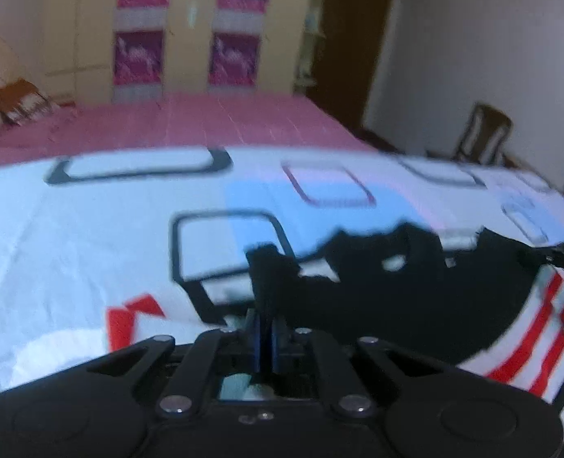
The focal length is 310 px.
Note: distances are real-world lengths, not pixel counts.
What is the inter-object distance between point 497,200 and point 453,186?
130 mm

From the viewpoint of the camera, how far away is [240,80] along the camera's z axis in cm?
225.1

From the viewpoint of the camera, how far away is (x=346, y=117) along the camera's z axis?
130.07 inches

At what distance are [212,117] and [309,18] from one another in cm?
194.1

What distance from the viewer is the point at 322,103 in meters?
3.081

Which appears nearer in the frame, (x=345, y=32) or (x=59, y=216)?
(x=59, y=216)

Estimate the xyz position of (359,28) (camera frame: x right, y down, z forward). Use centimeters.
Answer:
(84.5, -214.9, 266.2)

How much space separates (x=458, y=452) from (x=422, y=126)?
125.15 inches

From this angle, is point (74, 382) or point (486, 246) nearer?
point (74, 382)

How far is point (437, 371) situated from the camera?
0.070 m

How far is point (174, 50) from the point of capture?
1903 mm

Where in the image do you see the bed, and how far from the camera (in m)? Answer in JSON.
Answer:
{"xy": [70, 253], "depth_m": 0.212}

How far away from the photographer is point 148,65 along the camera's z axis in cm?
189.5

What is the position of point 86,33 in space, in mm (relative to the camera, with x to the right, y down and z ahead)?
(-1392, -1462, 1525)

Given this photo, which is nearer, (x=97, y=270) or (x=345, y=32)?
(x=97, y=270)

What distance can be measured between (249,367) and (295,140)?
1.200m

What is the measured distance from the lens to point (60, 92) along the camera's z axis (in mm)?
1683

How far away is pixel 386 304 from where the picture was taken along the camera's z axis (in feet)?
0.742
